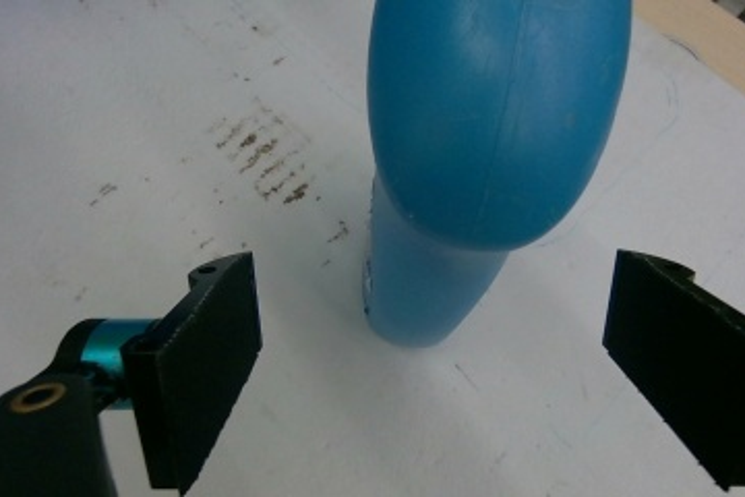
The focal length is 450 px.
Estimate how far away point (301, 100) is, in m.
0.271
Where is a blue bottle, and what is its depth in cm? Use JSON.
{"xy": [495, 75], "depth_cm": 7.7}
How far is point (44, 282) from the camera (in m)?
0.223
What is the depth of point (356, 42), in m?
0.290
